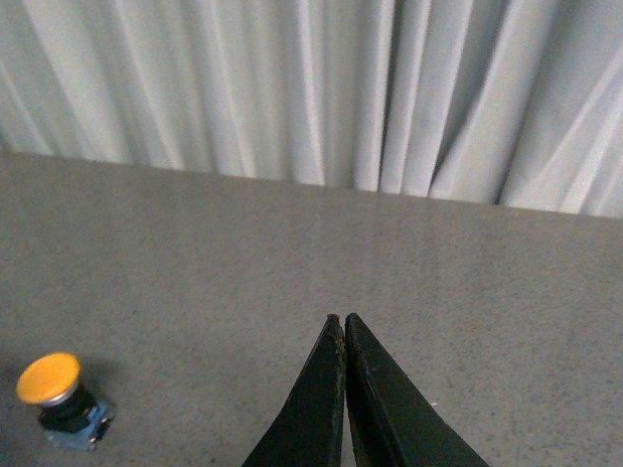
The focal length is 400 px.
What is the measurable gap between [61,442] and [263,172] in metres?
0.48

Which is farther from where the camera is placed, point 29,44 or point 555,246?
point 29,44

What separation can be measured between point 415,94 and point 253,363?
0.38 metres

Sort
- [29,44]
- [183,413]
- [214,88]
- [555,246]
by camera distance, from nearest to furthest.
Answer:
[183,413] < [555,246] < [214,88] < [29,44]

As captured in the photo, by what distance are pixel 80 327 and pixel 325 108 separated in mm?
420

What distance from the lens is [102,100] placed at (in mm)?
693

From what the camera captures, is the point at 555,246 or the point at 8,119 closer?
the point at 555,246

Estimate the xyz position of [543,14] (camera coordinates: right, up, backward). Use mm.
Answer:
(255, 240, -437)

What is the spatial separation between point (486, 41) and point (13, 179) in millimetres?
773

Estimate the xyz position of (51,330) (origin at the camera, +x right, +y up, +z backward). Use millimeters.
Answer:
(-266, -100, -407)

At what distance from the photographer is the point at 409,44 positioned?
47.3cm

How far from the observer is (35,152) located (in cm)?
79.1

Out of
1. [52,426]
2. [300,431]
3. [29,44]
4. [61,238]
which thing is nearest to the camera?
[300,431]

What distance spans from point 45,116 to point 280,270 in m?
0.59

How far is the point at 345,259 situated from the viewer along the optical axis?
0.50 m

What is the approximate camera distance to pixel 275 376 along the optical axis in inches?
14.04

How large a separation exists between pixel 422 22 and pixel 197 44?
0.31m

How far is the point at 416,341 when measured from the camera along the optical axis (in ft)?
1.26

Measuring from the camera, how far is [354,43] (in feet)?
1.70

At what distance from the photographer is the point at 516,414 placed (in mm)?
321

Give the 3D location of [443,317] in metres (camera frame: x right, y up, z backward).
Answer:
(0.136, -0.086, -0.411)

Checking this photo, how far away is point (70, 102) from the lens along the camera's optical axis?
0.68 meters

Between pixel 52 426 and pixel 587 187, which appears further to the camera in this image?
pixel 587 187
